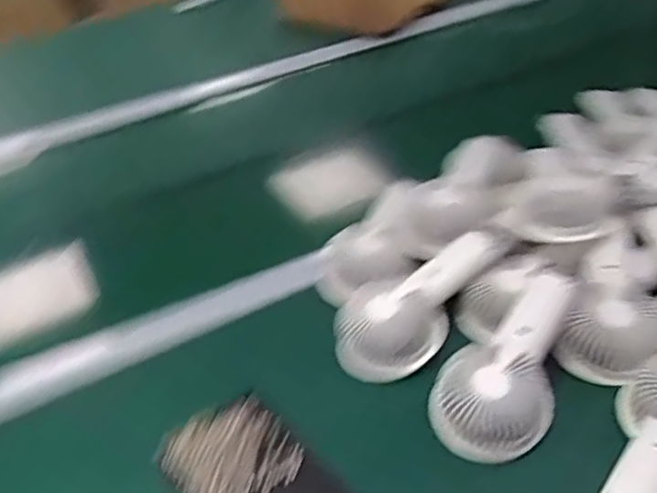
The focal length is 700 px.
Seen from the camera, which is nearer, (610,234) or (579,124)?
(610,234)

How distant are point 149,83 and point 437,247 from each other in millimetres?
1235

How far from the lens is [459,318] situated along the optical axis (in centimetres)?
65.9

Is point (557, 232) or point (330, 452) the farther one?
point (330, 452)

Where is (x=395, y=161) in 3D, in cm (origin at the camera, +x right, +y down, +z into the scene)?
(18.3, -23.2, 192.9)

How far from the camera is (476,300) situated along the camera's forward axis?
0.647m

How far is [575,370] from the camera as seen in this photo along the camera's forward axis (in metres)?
0.602

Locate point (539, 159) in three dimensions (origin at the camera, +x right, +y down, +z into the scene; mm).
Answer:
(234, -96, 780)

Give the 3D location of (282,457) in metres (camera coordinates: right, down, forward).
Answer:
(-0.035, 0.161, 0.538)

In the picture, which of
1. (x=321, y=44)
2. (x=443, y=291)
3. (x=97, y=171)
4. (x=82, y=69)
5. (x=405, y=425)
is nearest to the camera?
(x=443, y=291)

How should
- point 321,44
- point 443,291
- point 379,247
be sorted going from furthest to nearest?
point 321,44, point 379,247, point 443,291

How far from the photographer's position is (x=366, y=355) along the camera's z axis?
0.613 metres

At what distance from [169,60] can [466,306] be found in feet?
3.832

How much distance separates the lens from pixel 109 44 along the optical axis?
1.630 meters

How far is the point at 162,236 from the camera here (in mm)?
1588

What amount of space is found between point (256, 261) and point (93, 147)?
45.2 centimetres

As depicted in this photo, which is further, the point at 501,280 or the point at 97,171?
the point at 97,171

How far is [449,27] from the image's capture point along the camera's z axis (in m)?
1.300

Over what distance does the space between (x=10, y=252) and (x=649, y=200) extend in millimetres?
1120

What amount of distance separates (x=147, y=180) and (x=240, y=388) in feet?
2.472

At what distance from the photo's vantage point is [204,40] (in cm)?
149.1

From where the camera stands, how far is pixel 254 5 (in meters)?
1.309

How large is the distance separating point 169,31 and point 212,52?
0.392 ft
